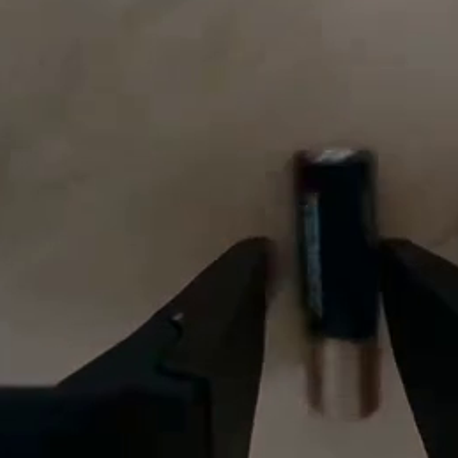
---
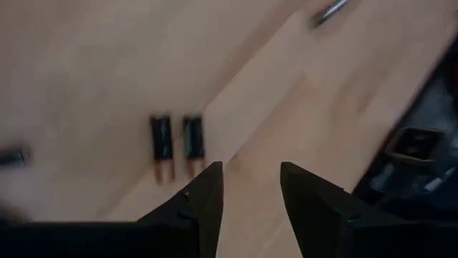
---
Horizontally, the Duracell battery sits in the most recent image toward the left.
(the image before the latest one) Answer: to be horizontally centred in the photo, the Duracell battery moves left.
